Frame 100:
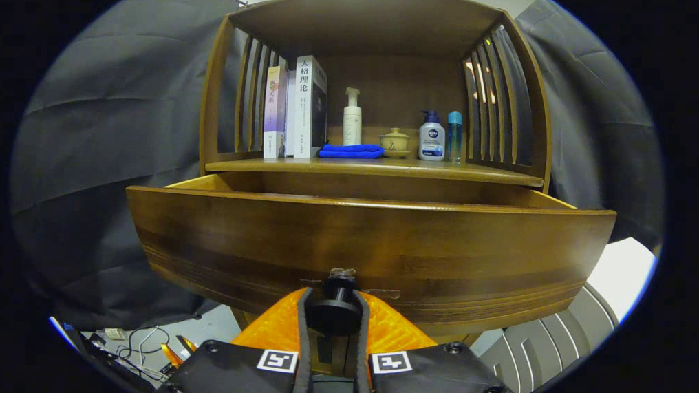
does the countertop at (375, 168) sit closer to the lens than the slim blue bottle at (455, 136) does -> Yes.
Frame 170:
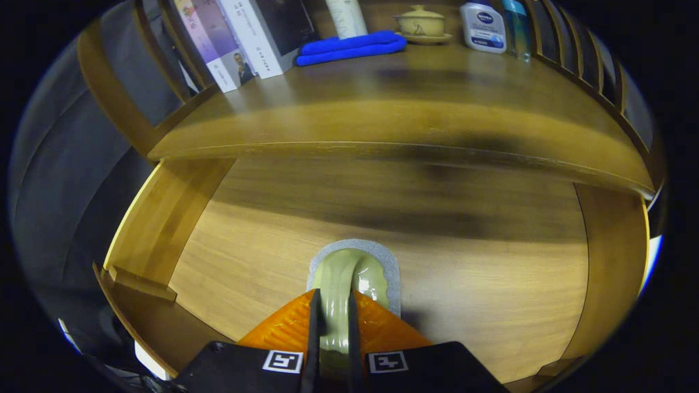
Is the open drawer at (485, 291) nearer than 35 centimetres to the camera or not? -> Yes.
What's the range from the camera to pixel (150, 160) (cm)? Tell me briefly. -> 19.3 centimetres from the camera.
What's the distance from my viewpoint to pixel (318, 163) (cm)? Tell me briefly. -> Looks like 27.5 centimetres.
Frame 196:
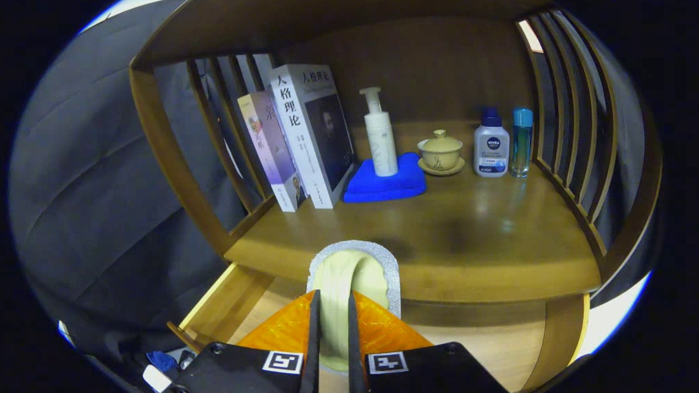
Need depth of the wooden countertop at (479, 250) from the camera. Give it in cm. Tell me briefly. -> Roughly 22.2 centimetres.
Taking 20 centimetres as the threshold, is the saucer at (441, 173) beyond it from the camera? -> Yes.
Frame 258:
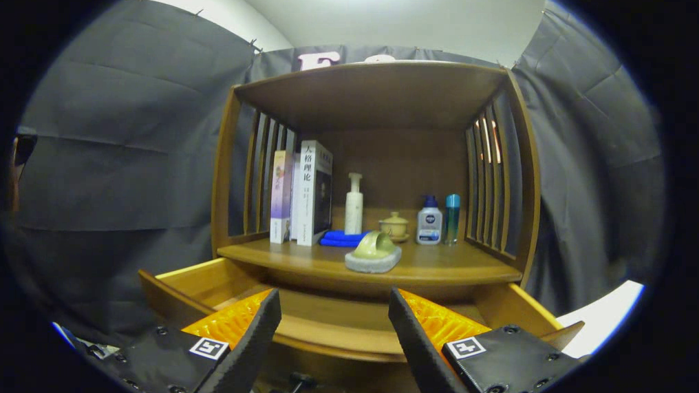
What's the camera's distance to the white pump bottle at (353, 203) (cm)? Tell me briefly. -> Its depth is about 56.3 centimetres.
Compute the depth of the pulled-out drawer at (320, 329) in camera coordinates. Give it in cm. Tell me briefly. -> 29.3 centimetres.
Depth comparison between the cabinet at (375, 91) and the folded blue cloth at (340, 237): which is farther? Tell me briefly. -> The more distant is the folded blue cloth.
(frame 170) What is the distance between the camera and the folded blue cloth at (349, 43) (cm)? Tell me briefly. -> Roughly 21.2 centimetres.
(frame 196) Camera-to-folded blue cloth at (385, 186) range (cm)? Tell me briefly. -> About 36.0 centimetres from the camera.
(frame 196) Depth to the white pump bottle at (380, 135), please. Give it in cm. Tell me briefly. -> 36.6 centimetres from the camera.
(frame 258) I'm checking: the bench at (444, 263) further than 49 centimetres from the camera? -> No.
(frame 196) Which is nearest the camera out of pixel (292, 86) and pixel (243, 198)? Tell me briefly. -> Pixel (292, 86) is closer.
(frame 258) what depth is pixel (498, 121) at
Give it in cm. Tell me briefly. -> Depth: 36.4 centimetres.
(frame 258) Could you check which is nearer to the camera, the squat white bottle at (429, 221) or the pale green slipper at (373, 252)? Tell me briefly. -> the pale green slipper
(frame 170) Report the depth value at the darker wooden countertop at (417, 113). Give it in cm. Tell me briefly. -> Approximately 12.0 centimetres.
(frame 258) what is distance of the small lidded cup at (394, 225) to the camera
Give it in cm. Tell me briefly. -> Maybe 54.4 centimetres.
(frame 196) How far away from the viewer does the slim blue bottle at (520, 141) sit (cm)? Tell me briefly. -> About 28.7 centimetres from the camera.
